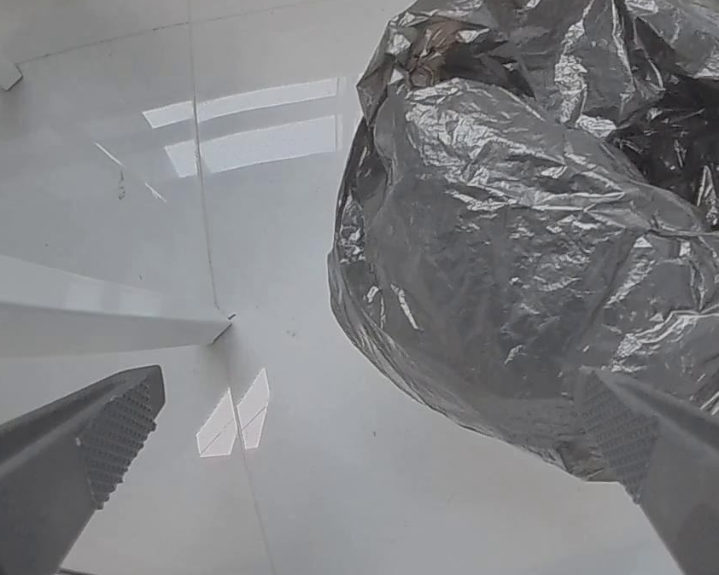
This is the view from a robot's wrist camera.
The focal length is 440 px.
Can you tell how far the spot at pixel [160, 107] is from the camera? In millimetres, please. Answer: 396 mm
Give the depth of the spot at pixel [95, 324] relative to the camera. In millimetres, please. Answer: 173 mm
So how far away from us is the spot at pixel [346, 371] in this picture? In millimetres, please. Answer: 382 mm
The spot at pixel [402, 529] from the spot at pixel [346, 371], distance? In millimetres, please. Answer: 145 mm
